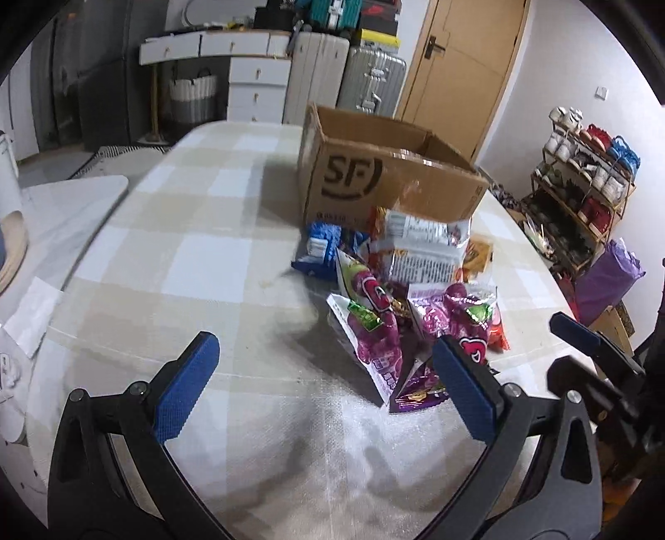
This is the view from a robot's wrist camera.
Query: Which one is less deep in the scene, point (177, 257) or point (415, 325)?
Result: Between point (177, 257) and point (415, 325), the lens is nearest to point (415, 325).
Query: how about point (232, 141), is it farther than 300 millimetres from the camera
Result: yes
Query: Given point (265, 324) and point (269, 161), return the one farther from the camera.
Result: Of the pair point (265, 324) and point (269, 161), the one farther out is point (269, 161).
Query: Depth comparison between point (128, 244) and point (481, 145): which is farther?
Result: From the camera's viewpoint, the farther of point (128, 244) and point (481, 145) is point (481, 145).
